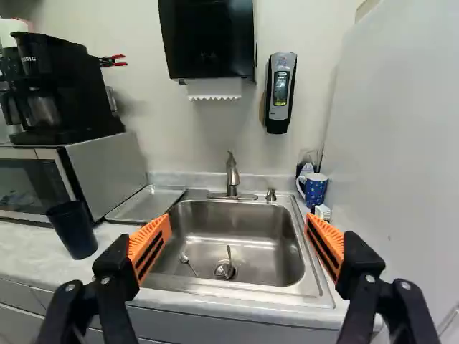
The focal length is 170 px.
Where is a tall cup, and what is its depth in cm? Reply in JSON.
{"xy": [72, 230], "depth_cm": 48.1}
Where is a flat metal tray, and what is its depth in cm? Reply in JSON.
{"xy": [147, 204], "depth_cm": 81.2}
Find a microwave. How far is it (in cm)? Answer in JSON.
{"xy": [107, 175], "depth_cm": 69.1}
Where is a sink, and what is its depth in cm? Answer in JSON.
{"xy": [215, 284], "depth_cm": 44.7}
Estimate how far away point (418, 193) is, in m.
0.299
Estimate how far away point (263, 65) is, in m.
0.720
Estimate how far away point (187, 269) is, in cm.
72.9
